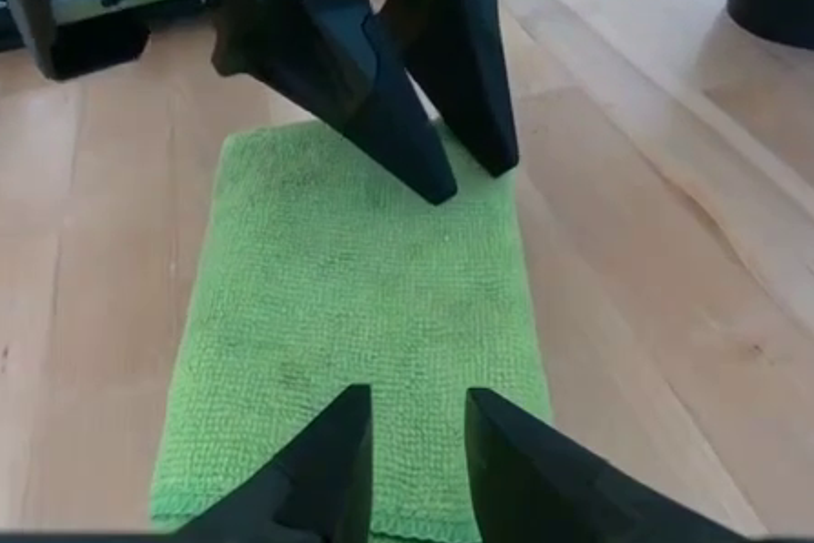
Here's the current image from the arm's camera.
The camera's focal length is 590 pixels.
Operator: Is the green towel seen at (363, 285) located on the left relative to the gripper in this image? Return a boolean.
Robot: true
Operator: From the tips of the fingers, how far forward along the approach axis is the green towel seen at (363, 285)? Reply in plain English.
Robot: Projected onto the approach axis, the distance from the fingertips to the green towel seen at (363, 285) comes to 68 mm.
